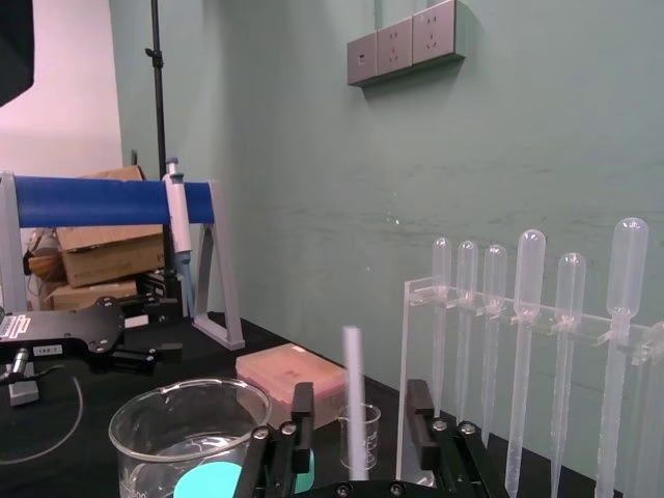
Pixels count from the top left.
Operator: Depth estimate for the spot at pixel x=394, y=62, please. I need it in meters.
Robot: approx. 0.767 meters
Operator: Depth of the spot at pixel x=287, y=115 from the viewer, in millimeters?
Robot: approx. 1097 millimeters
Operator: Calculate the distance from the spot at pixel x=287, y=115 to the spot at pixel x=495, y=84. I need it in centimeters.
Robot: approx. 59.1 centimeters
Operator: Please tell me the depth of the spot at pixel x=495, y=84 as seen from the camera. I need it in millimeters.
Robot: approx. 663 millimeters
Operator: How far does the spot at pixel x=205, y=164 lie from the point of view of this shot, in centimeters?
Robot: approx. 151.4 centimeters
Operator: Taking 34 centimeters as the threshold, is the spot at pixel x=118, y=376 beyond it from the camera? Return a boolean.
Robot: true
